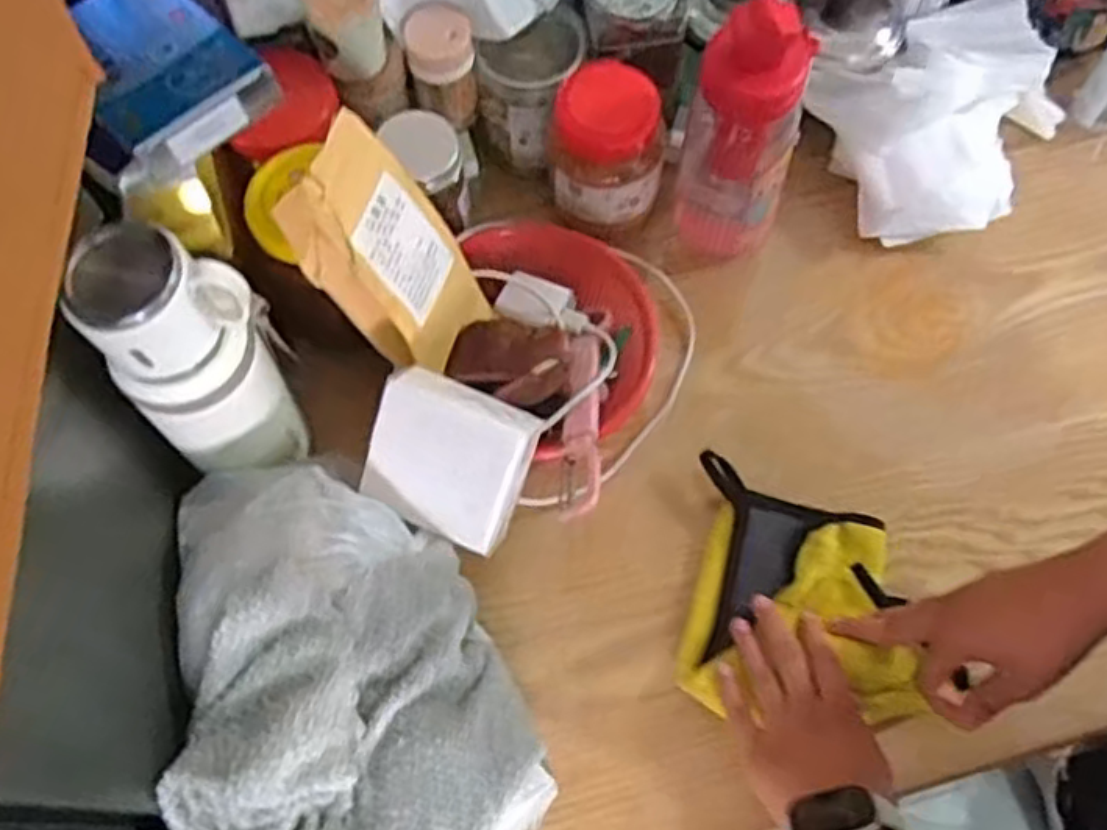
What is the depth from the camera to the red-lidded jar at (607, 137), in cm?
68.0
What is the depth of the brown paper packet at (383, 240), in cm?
60.5
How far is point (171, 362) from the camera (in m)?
0.519
